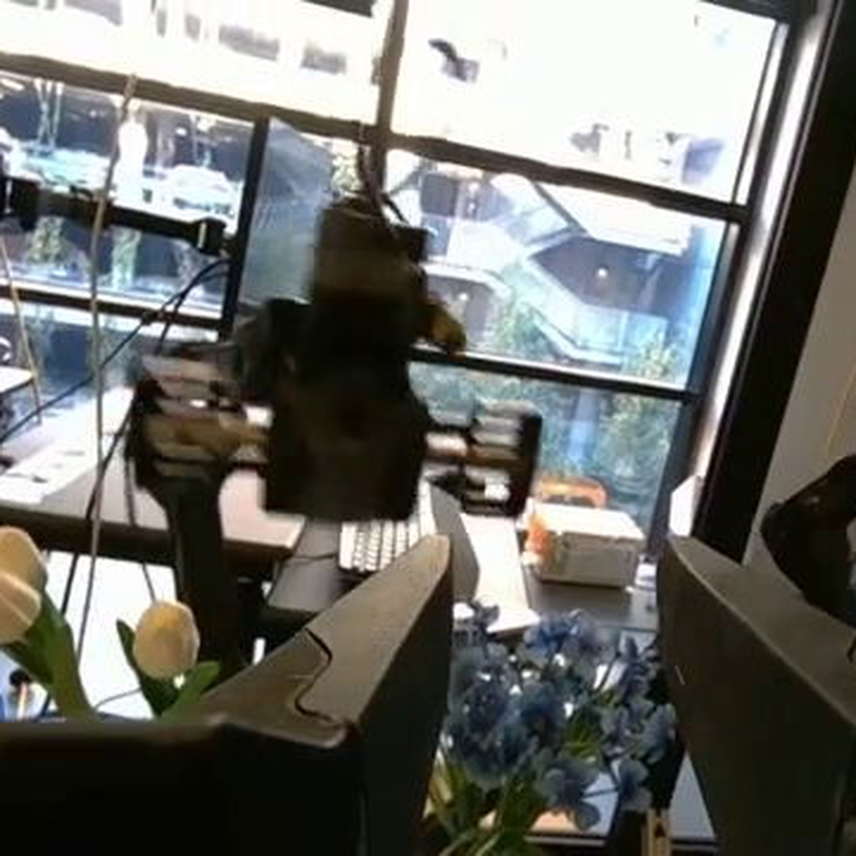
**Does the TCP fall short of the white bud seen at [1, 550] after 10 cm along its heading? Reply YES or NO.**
YES

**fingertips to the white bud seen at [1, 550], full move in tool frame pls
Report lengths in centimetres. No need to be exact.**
The TCP reaches the white bud seen at [1, 550] after a tool-frame translation of 29 cm left, 15 cm down and 29 cm forward.

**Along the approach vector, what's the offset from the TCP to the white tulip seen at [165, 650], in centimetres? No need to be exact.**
24 cm more.

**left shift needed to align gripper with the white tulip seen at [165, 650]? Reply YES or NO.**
YES

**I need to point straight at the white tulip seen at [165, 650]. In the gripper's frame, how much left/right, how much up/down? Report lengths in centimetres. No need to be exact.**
The gripper should go 18 cm left and 18 cm down.

